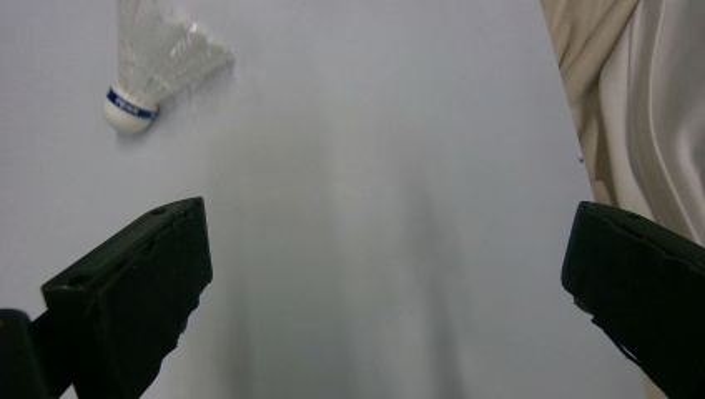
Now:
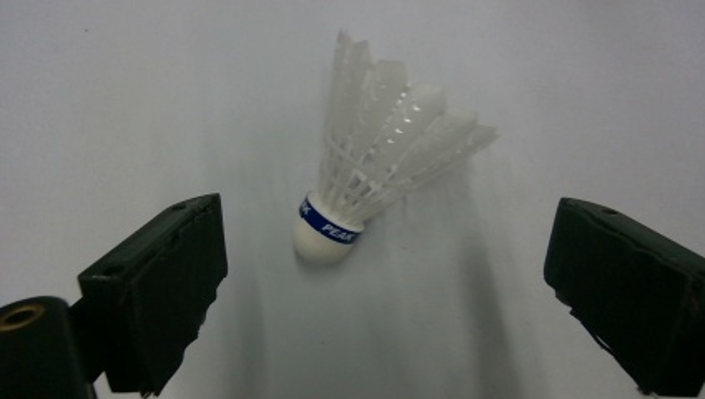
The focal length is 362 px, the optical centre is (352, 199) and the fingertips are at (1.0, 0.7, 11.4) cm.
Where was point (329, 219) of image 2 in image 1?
[130, 102]
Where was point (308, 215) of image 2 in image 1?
[113, 99]
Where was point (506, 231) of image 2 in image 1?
[252, 119]
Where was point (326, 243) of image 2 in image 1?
[129, 118]
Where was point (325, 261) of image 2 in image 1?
[129, 132]
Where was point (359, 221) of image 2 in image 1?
[153, 104]
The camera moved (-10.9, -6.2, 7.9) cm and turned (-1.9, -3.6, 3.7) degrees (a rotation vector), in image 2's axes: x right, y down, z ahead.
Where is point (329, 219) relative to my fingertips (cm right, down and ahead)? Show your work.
In image 1: (130, 102)
Lens distortion: small
With the camera's turn undone = (130, 102) rotated by (1.9, 3.6, -3.7) degrees = (153, 106)
Shift in x = 153 - 329 = -176 px
Pixels from centre = 153 - 352 = -199 px
Depth = (focal length × move right - pixels from centre × move ahead) / shift = (362 × (-10.9) - (-199) × 7.9) / (-176) = (-3945.8 - (-1572.1)) / (-176) = -2373.7 / (-176) = 13.5 cm
Right of the camera = (x - centre x) × depth / focal length = (329 - 352) × 13.5 / 362 = -0.9 cm
Down from the camera = (y - centre y) × depth / focal length = (219 - 199) × 13.5 / 362 = 0.7 cm
Offset = (right, down, depth) - fingertips = (-0.9, 0.7, 13.5) - (1.0, 0.7, 11.4) = (-1.9, 0.0, 2.1) cm
Would closing now pinch that exact spot? no
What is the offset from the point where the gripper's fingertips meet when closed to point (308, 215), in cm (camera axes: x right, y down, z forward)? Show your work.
In image 1: (113, 99)
Lens distortion: small
With the camera's turn undone = (113, 99) rotated by (1.9, 3.6, -3.7) degrees = (136, 105)
Shift in x = 136 - 308 = -172 px
Pixels from centre = 136 - 352 = -216 px
Depth = (focal length × move right - pixels from centre × move ahead) / shift = (362 × (-10.9) - (-216) × 7.9) / (-172) = (-3945.8 - (-1706.4)) / (-172) = -2239.4 / (-172) = 13.0 cm
Right of the camera = (x - centre x) × depth / focal length = (308 - 352) × 13.0 / 362 = -1.6 cm
Down from the camera = (y - centre y) × depth / focal length = (215 - 199) × 13.0 / 362 = 0.6 cm
Offset = (right, down, depth) - fingertips = (-1.6, 0.6, 13.0) - (1.0, 0.7, 11.4) = (-2.6, -0.1, 1.6) cm
Would closing now pinch that exact spot? no
